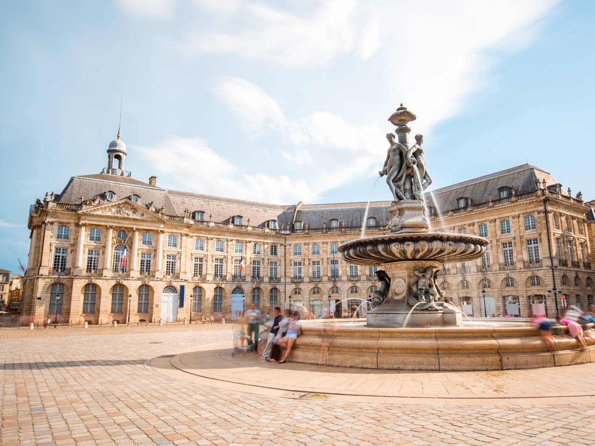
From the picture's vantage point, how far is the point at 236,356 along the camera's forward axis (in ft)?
37.1

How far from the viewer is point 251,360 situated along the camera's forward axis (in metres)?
10.4

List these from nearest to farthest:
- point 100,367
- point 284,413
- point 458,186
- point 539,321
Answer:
point 284,413 < point 539,321 < point 100,367 < point 458,186

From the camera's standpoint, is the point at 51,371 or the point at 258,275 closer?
the point at 51,371

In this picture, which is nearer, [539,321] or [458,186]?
[539,321]

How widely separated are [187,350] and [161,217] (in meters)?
33.3

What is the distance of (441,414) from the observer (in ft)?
17.3

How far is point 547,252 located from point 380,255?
107ft

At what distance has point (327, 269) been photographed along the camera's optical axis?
52.3 metres

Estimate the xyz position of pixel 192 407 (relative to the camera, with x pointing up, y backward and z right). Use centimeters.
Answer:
(-266, -603, -151)

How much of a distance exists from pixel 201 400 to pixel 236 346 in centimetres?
575

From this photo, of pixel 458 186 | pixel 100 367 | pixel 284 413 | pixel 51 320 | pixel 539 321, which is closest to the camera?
pixel 284 413

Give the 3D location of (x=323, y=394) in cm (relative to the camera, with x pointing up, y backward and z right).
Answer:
(-268, -650, 42)

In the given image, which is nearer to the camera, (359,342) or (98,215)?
(359,342)

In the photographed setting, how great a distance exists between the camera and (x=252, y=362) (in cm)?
1009

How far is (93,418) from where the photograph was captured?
557 cm

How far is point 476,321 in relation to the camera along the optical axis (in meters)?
15.6

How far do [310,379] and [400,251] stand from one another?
13.9ft

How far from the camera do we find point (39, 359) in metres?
12.5

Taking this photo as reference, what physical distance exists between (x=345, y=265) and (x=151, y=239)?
23179mm

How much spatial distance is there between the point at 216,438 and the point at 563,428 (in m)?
3.85

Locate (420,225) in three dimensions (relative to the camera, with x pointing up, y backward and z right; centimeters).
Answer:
(-8, -1163, 346)

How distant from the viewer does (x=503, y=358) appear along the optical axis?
7.89 meters
